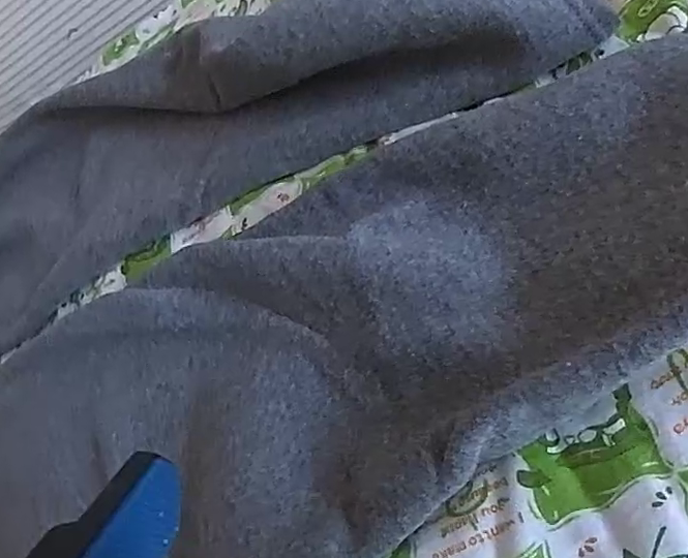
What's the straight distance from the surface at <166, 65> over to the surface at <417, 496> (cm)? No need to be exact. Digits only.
27
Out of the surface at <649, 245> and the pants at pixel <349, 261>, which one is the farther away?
pants at pixel <349, 261>
